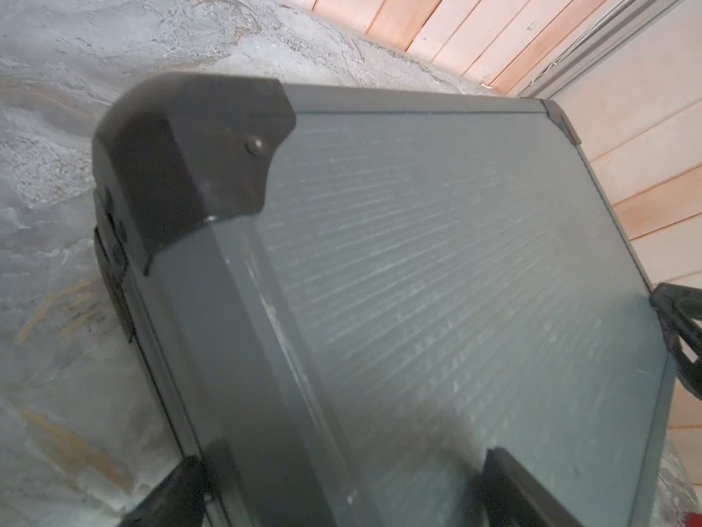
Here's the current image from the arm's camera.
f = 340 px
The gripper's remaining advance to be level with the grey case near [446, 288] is 35 mm.
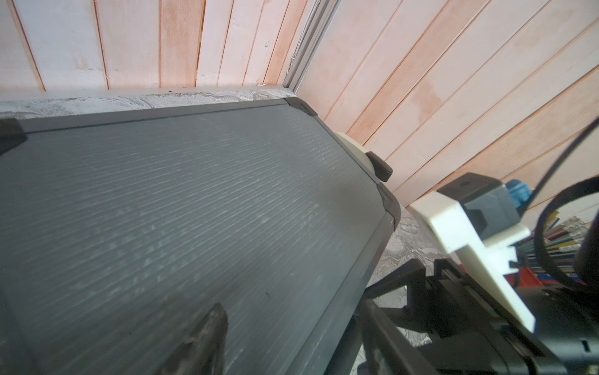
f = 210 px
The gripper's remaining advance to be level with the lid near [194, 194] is 57 mm.
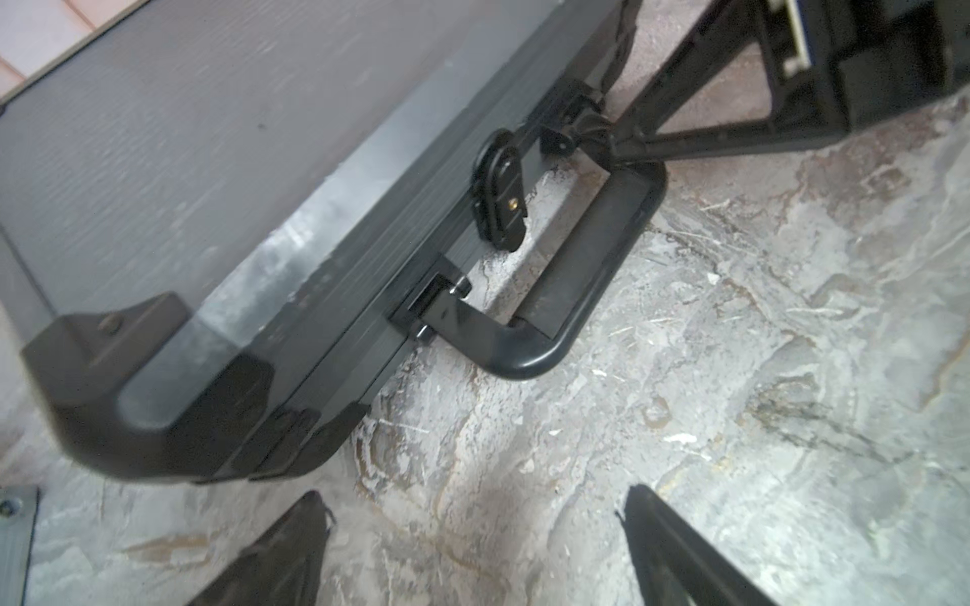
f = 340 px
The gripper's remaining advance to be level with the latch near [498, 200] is 98 mm.
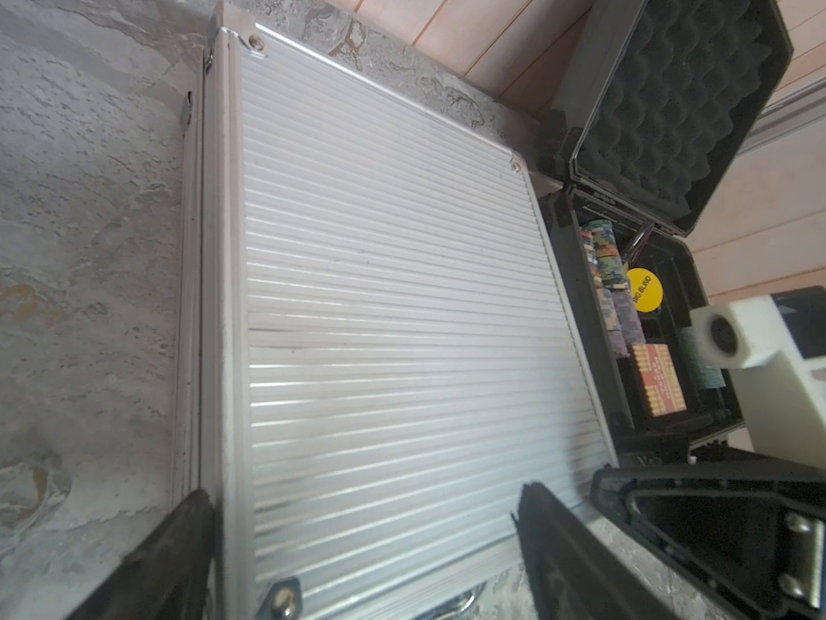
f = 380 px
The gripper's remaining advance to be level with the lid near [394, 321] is 60 mm.
